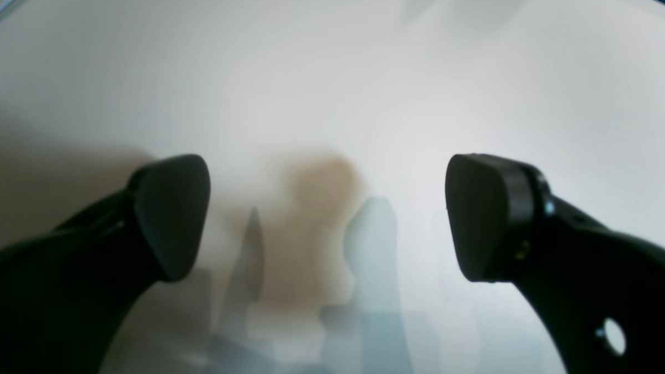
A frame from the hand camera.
Out of the point at <368, 337> and the point at <212, 7>, the one further from the camera is the point at <212, 7>.
As far as I can tell, the point at <323, 108> is 6.7 inches from the camera.
The point at <159, 300> sits 6.4 inches from the camera.
The z-distance from the camera to the point at <31, 197> is 6.5 inches.
The distance of the point at <31, 197> from the point at <159, 300> is about 3.7 inches.
